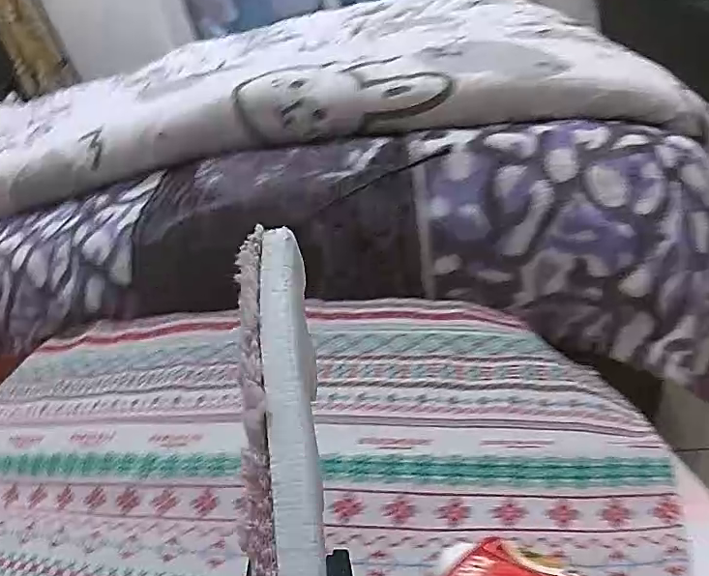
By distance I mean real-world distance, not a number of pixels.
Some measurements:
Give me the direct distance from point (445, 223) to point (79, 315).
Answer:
Approx. 36.2 centimeters.
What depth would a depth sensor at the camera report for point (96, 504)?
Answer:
Approx. 34.3 centimeters.
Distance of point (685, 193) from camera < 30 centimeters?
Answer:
No.
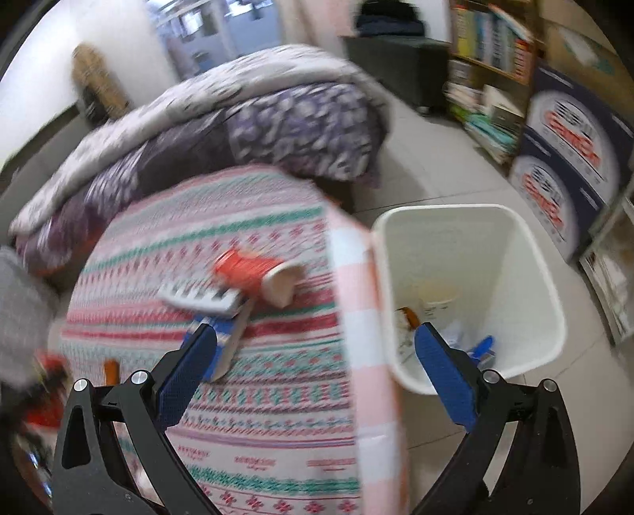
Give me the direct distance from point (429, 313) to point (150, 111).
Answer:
Approx. 87.5 centimeters.
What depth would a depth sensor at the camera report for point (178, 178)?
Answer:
Approx. 45.8 centimeters.
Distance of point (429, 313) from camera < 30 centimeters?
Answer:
No.
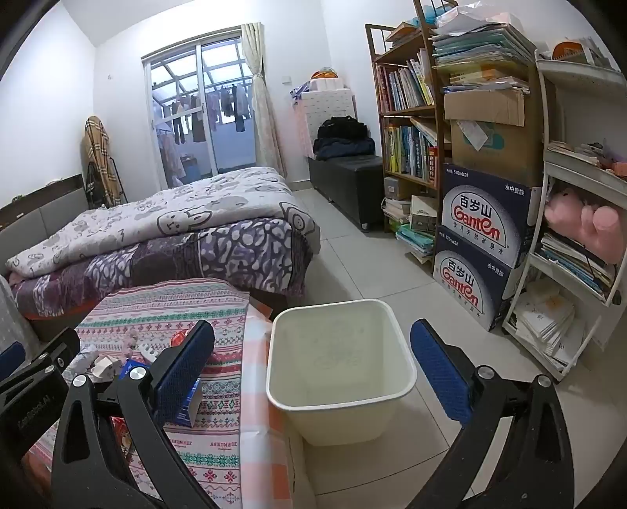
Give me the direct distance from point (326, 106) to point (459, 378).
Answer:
Approx. 227.2 centimeters.
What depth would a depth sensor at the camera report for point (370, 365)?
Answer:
Approx. 51.0 centimeters.
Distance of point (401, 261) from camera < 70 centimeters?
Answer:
No.
